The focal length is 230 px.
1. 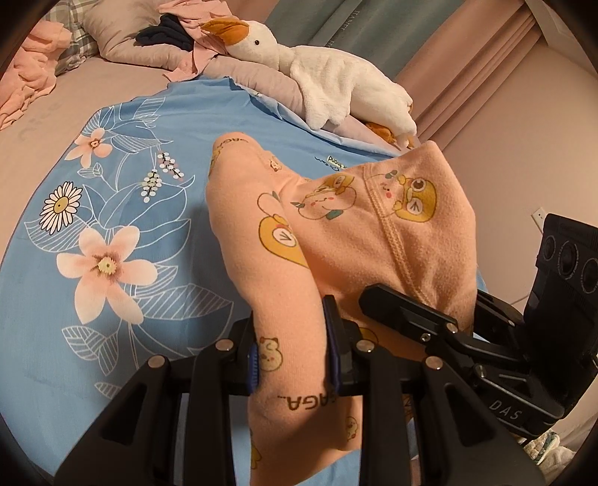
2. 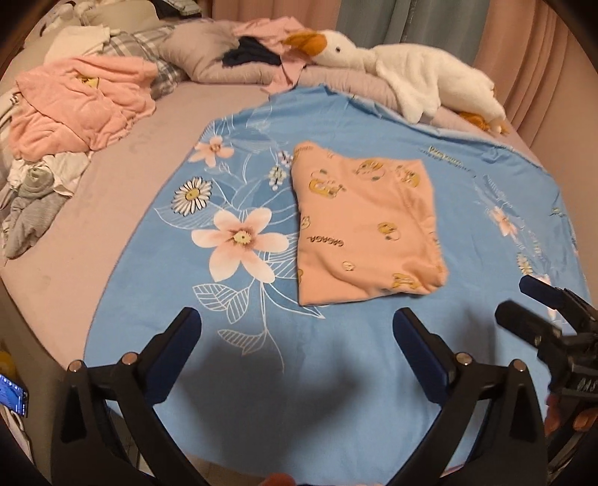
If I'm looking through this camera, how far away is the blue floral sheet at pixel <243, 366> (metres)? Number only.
0.174
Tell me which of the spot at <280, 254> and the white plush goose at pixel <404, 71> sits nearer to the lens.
spot at <280, 254>
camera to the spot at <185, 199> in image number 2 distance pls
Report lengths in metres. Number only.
0.277
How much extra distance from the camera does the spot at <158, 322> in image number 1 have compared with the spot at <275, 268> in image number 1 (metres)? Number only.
0.070
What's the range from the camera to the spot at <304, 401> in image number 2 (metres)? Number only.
0.162
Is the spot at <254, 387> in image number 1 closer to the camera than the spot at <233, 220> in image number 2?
yes
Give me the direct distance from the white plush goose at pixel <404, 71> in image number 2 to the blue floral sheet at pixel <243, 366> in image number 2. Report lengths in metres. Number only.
0.769
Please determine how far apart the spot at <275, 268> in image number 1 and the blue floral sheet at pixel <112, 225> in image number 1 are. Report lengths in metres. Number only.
0.204
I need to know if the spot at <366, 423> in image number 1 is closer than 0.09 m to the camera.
yes
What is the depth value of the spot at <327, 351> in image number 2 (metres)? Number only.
0.190
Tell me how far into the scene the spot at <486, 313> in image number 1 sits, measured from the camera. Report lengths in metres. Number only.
0.108
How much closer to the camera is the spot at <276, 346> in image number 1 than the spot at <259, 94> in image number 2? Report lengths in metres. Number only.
0.432
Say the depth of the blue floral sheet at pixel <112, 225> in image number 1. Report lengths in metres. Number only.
0.177
